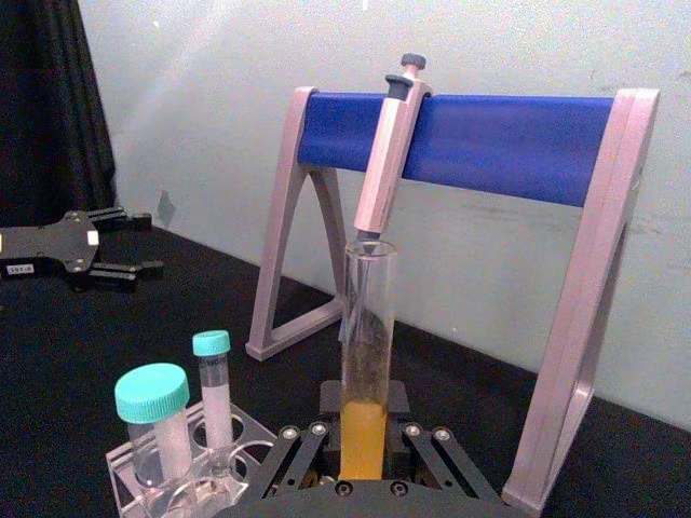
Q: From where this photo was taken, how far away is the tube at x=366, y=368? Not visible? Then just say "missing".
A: 0.132 metres
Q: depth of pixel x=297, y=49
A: 0.540 metres
